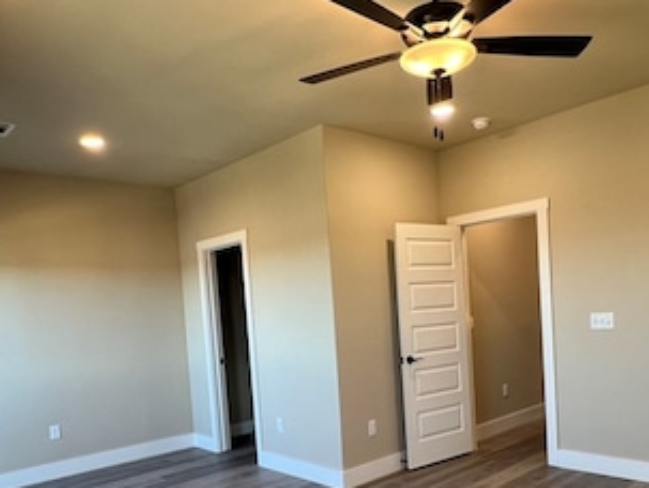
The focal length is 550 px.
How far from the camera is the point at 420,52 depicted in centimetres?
239

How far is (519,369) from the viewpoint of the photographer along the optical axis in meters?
5.72

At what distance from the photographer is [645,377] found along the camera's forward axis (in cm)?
369

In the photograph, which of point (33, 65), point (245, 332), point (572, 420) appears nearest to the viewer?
point (33, 65)

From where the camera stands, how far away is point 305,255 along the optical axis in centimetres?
440

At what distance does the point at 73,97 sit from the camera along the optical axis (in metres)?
3.63

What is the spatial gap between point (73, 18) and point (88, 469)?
401 cm

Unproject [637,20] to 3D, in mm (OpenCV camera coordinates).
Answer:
(1614, -1106, 3018)

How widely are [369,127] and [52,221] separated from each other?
301cm

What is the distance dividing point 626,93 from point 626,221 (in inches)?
34.5

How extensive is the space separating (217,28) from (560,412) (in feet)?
11.7

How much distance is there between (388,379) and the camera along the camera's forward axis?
4431 millimetres

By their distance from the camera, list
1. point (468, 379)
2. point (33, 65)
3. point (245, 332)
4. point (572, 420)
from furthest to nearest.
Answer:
point (245, 332)
point (468, 379)
point (572, 420)
point (33, 65)

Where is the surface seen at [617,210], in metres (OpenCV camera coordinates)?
(2.11, -0.20, 3.96)

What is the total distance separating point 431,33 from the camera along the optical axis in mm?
2380

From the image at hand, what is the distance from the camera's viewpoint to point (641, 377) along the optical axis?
3.71 meters

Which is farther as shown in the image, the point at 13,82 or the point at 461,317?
the point at 461,317

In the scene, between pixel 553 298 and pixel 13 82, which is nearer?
pixel 13 82

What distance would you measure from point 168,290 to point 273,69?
10.4 feet

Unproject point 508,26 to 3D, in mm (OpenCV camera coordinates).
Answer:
(944, -1059, 3003)

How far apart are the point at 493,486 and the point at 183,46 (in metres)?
3.46

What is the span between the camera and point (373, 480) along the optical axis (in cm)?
408

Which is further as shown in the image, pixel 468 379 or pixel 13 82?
pixel 468 379
